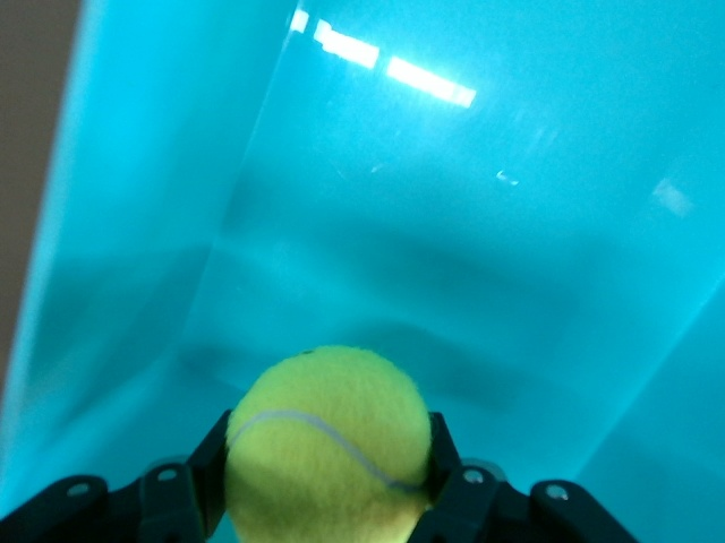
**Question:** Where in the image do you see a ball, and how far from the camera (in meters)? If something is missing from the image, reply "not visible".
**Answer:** (327, 447), 0.118 m

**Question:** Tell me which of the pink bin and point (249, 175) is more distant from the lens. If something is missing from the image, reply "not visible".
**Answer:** not visible

